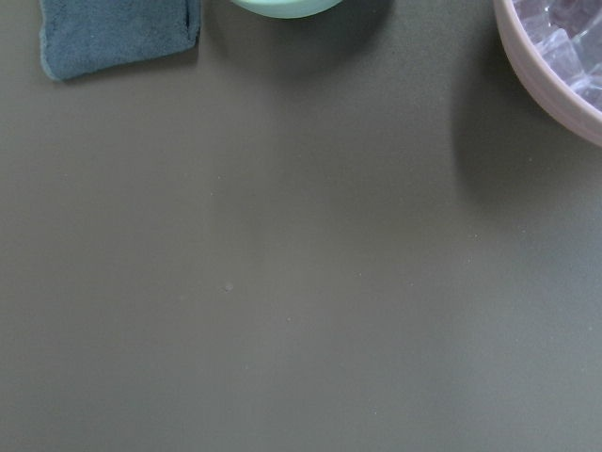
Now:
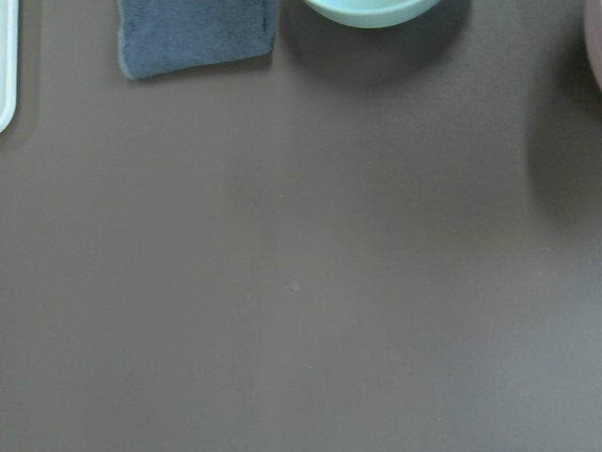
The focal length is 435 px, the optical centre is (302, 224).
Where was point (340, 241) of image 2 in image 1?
[273, 238]
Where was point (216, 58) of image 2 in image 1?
[140, 55]
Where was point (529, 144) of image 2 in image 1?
[455, 131]
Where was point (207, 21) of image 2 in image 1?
[130, 17]
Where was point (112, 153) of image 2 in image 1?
[40, 158]
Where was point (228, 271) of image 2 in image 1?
[162, 274]
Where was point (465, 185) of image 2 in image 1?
[394, 175]
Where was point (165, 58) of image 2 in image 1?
[87, 57]
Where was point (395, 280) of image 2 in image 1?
[329, 274]
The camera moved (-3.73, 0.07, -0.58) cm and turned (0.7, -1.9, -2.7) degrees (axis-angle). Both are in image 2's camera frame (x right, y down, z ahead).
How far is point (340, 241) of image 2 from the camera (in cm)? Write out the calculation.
In image 1: (273, 238)
Lens distortion: small
Without the rotation = (273, 238) rotated by (-0.7, 1.9, 2.7) degrees = (287, 242)
Parallax in x = 287 - 340 = -53 px
Pixels from centre = 287 - 302 = -15 px
Depth = (focal length * move right - pixels from centre * move ahead) / parallax = (435 * (-3.73) - (-15) * (-0.58)) / (-53) = (-1622.55 - 8.7) / (-53) = -1631.25 / (-53) = 30.8 cm
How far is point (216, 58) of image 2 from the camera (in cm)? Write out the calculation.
In image 1: (140, 55)
Lens distortion: small
Without the rotation = (140, 55) rotated by (-0.7, 1.9, 2.7) degrees = (165, 56)
Parallax in x = 165 - 216 = -51 px
Pixels from centre = 165 - 302 = -137 px
Depth = (focal length * move right - pixels from centre * move ahead) / parallax = (435 * (-3.73) - (-137) * (-0.58)) / (-51) = (-1622.55 - 79.46) / (-51) = -1702.01 / (-51) = 33.4 cm
